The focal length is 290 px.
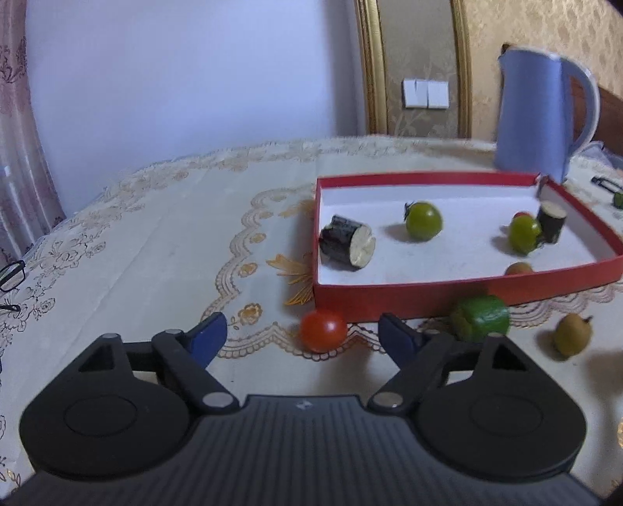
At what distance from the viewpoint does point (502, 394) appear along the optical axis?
54 millimetres

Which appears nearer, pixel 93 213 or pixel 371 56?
pixel 93 213

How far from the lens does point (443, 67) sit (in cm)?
75.2

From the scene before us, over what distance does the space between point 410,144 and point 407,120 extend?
1.158 feet

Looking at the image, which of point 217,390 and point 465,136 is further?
point 465,136

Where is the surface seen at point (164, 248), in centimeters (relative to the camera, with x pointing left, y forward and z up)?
(15.5, 29.7, -0.1)

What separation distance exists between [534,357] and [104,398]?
8.45 inches

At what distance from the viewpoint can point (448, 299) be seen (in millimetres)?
165

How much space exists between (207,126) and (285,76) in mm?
303

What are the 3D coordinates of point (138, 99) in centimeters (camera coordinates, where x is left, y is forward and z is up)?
(55.9, 76.9, 49.6)

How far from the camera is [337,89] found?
855mm

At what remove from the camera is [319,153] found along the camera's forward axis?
53.2cm

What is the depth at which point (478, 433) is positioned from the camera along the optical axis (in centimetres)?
4.4

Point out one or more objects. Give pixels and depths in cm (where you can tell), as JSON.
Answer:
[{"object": "small yellow-brown fruit", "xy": [572, 335]}, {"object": "tray", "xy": [389, 297], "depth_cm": 16.7}, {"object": "red cherry tomato", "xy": [322, 329], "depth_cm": 16.0}]

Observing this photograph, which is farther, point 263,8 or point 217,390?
point 263,8

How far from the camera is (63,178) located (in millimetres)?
836

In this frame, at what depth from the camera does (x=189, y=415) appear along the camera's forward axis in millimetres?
54

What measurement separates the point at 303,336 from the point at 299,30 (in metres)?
0.939
